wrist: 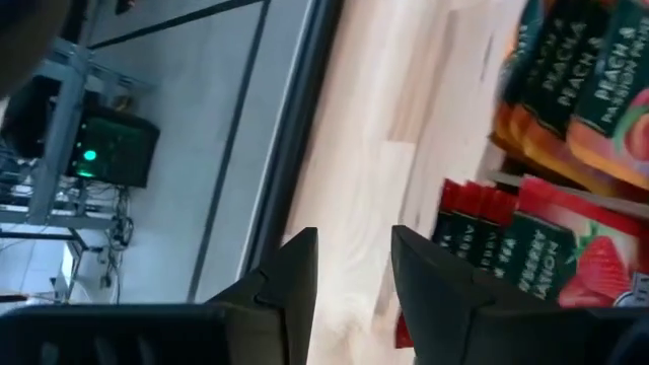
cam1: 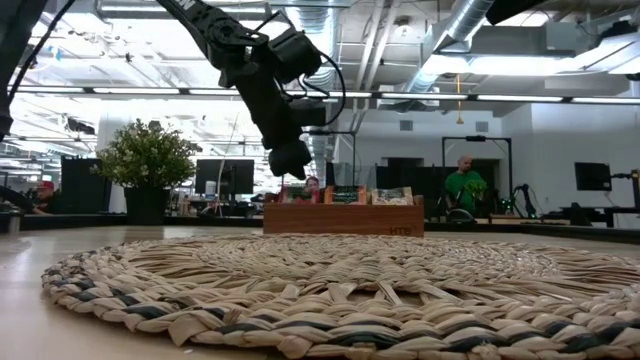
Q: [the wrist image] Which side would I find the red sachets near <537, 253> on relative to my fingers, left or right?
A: right
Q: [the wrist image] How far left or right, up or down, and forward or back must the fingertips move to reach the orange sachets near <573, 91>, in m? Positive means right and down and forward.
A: 0.070, -0.048, 0.013
